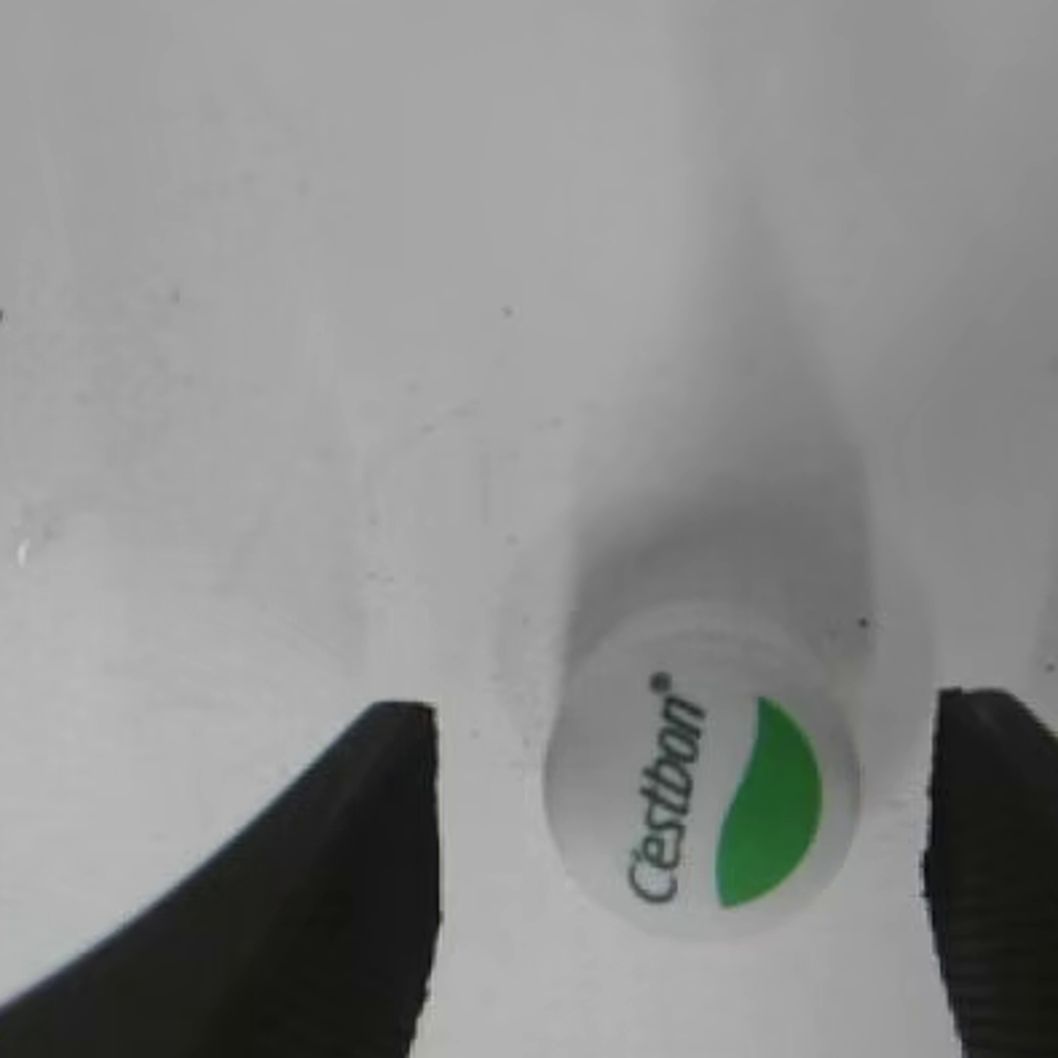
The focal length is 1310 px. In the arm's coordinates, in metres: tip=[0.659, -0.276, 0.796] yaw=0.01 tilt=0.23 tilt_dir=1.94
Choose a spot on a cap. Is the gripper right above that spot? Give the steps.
Cap: pixel (705, 759)
Going straight down, the gripper lands at: (688, 791)
Offset right in the image ≈ 0.002 m
Offset up in the image ≈ 0.003 m
Image right, in the arm's axes = (cos(yaw), sin(yaw)) = (cos(0.01), sin(0.01)) = (1.000, 0.010)
Image up, in the arm's axes = (-sin(yaw), cos(yaw)) = (-0.010, 1.000)
Move = offset right * image right + offset up * image up = 0.002 * (1.000, 0.010) + 0.003 * (-0.010, 1.000) = (0.002, 0.003) m
New position = tip + move = (0.659, -0.276) + (0.002, 0.003) = (0.661, -0.273) m
Length of the move = sqrt(0.002^2 + 0.003^2) = 0.004 m
Lined up (within 0.02 m)? 0.004 < 0.02, so yes
